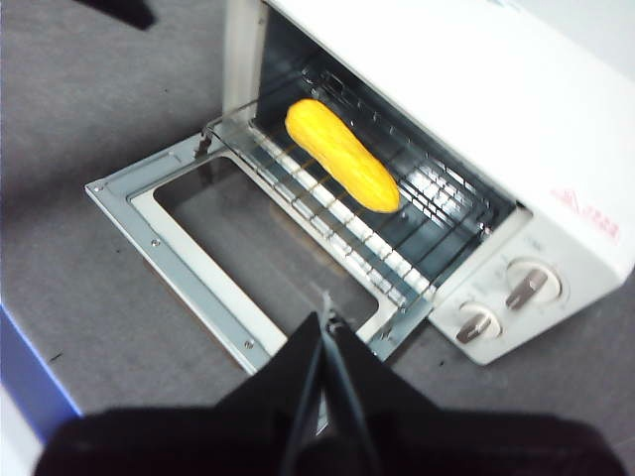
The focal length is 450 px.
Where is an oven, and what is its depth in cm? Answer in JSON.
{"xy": [508, 235], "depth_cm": 30.4}
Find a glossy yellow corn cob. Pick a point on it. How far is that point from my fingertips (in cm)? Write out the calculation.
Where the fingertips would meet: at (324, 322), depth ≈ 13.4 cm
Glossy yellow corn cob: at (318, 131), depth ≈ 39.0 cm
Ahead = object depth - fingertip depth = 39.0 - 13.4 = 25.6 cm
Right of the fingertips ≈ -0.5 cm
Down from the fingertips ≈ -11.8 cm
Total distance = √(ahead² + right² + down²) = √(25.6² + (-0.5)² + (-11.8)²) = 28.2 cm
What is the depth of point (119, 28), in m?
0.580
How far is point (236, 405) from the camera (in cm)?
7.8
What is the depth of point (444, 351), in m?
0.436
